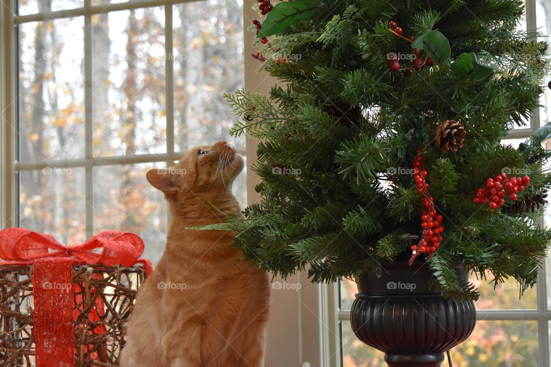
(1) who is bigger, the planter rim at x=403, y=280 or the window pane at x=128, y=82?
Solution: The window pane.
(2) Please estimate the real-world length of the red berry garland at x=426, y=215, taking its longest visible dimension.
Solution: 13.6cm.
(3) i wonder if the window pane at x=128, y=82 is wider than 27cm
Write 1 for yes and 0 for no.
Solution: 0
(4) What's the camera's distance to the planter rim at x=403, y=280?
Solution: 102.5cm.
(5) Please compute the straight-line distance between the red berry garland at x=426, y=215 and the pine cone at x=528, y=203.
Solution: 18.4cm.
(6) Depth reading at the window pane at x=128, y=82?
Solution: 156.5cm.
